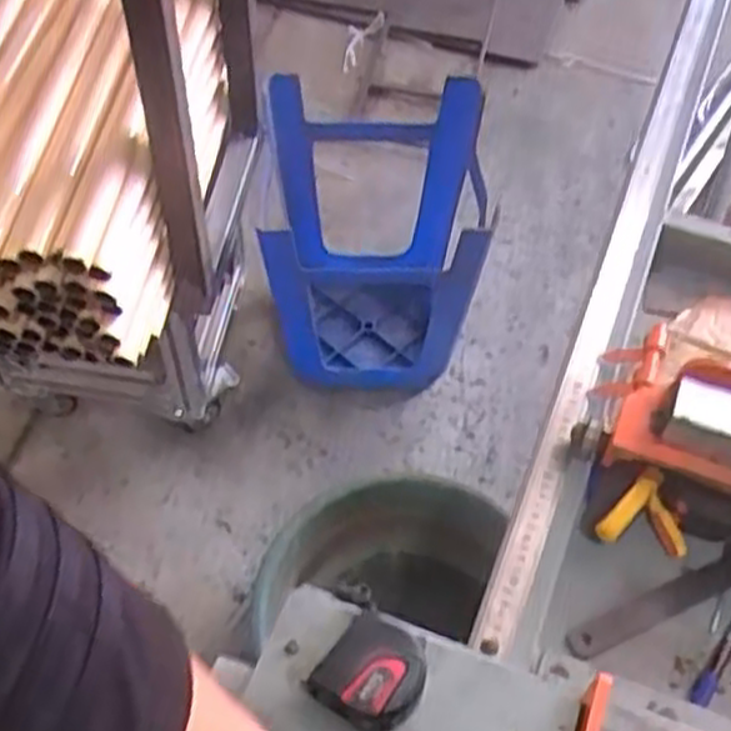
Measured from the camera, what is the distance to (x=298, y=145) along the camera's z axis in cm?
145.9

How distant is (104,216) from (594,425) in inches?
22.96

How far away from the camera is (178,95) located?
3.165 feet

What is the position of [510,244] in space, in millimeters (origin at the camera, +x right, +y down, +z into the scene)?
(282, -236, 1813)

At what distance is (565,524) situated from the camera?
0.76 metres

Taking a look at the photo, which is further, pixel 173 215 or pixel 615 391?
pixel 173 215

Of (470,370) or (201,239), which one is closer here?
(201,239)

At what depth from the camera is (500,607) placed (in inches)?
28.63

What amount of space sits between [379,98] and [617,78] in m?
0.55

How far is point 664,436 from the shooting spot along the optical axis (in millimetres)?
737

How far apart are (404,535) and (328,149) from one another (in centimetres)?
79.6

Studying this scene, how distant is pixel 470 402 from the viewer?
1.54 metres

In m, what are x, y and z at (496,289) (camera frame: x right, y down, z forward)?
(0.237, -0.138, 1.683)

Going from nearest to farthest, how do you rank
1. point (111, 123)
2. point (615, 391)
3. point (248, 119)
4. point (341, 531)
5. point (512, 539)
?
point (512, 539) → point (615, 391) → point (111, 123) → point (248, 119) → point (341, 531)

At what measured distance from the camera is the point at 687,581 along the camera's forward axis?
2.594 ft

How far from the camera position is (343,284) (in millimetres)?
1586

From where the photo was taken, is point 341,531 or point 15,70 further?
point 341,531

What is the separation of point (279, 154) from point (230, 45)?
0.838 feet

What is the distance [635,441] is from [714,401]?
69mm

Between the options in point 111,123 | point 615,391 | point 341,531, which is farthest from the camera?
point 341,531

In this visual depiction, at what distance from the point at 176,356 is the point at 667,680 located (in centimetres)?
78.3

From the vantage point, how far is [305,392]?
5.040 ft

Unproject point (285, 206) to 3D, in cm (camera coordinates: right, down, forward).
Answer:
(-12.8, -25.5, 150.1)
